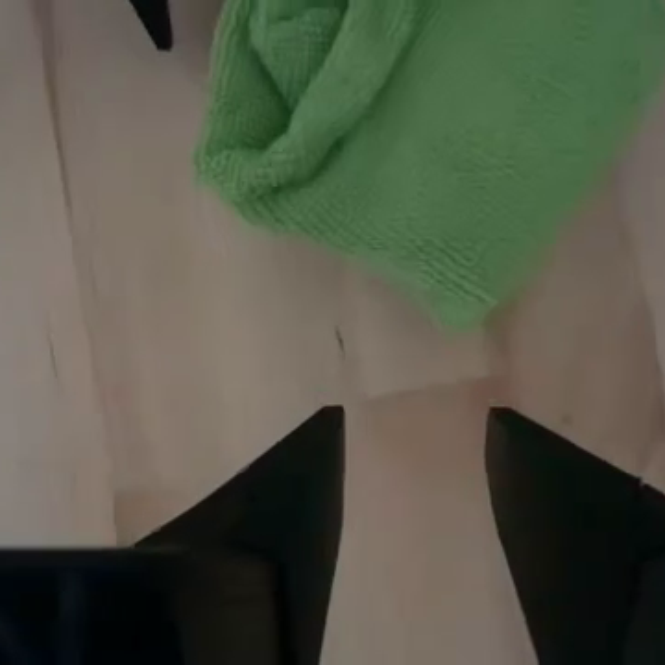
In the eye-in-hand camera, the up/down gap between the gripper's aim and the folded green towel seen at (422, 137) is 51 mm up.
